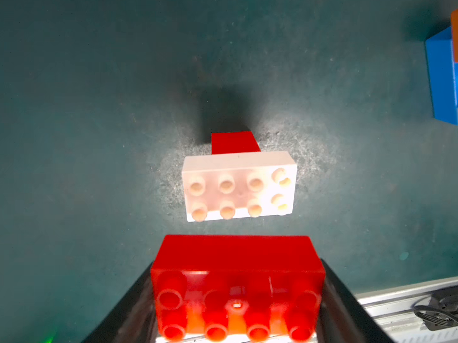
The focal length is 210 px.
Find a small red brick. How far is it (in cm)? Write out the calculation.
Pixel: (234, 142)
Edge pixels: (211, 144), (256, 141)
Apparent size = sqrt((256 - 211)^2 + (144 - 141)^2) = 45 px
Actual size: about 3.1 cm
Depth = focal length * actual size / apparent size = 210 * 3.1 / 45 = 14.5 cm
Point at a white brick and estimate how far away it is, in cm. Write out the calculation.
Pixel: (239, 185)
Edge pixels: (183, 189), (295, 181)
Apparent size = sqrt((295 - 183)^2 + (189 - 181)^2) = 112 px
Actual size: about 5.9 cm
Depth = focal length * actual size / apparent size = 210 * 5.9 / 112 = 11.1 cm
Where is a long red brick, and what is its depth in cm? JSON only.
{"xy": [236, 301], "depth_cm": 7.6}
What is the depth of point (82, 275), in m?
0.208
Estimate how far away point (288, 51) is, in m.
0.146
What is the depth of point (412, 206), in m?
0.210
